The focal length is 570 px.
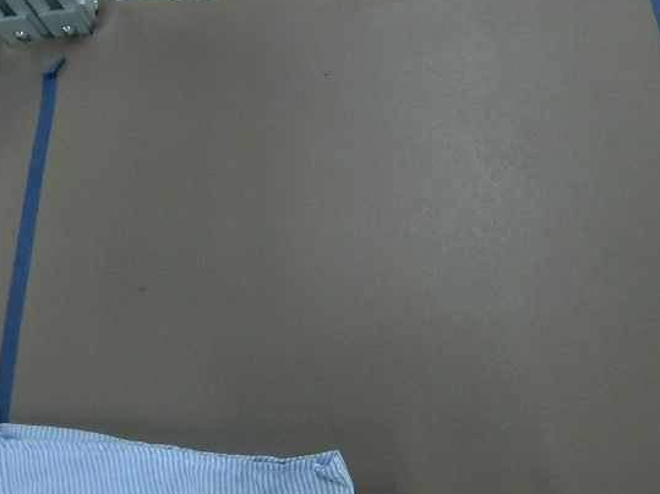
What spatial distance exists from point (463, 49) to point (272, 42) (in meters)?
0.125

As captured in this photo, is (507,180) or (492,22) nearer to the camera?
(507,180)

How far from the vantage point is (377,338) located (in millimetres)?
298

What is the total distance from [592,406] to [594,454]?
2.2 cm

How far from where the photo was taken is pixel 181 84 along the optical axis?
0.371 m

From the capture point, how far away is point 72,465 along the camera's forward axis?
286 millimetres

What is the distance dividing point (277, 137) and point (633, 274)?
0.216 metres

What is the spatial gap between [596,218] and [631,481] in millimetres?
134

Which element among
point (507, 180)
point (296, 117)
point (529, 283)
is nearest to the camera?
point (529, 283)

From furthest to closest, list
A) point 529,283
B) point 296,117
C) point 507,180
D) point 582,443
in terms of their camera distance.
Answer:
point 296,117 → point 507,180 → point 529,283 → point 582,443

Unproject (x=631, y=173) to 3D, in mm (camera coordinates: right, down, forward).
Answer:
(170, -42, 317)

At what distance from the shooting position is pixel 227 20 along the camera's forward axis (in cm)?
38.7

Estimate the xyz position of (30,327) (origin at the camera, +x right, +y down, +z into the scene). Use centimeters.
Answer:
(-16.9, 4.5, 32.0)

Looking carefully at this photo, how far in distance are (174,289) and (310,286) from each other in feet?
0.253

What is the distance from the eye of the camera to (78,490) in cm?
28.3

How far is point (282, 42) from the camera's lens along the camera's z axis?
37.6 centimetres

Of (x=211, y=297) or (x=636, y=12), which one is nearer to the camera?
(x=211, y=297)

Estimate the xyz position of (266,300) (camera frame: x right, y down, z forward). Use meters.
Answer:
(-0.035, 0.029, 0.312)

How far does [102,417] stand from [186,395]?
0.151 feet

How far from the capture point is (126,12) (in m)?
0.396

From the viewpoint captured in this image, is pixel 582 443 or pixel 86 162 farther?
pixel 86 162

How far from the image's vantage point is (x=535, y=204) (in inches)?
12.45

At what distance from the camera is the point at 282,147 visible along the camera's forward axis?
34.6 centimetres
